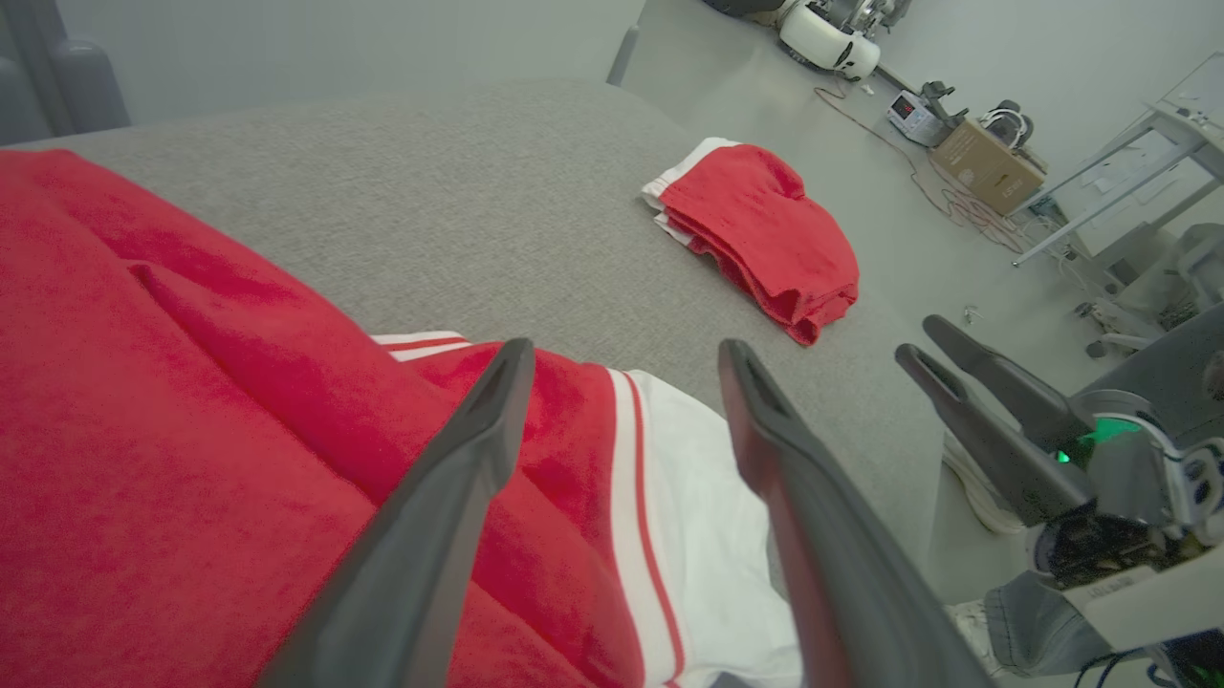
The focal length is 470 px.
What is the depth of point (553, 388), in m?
0.210
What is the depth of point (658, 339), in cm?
27.6
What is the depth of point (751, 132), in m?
1.945
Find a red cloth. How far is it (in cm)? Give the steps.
Pixel: (737, 204)
Endpoints: (693, 167), (851, 304)
Span in the image = √((851 − 693)² + (304 − 167)²) = 209 px
True span ≈ 16.7 cm
Depth = focal length × true span / span in the image = 470 × 16.7 / 209 = 37.6 cm
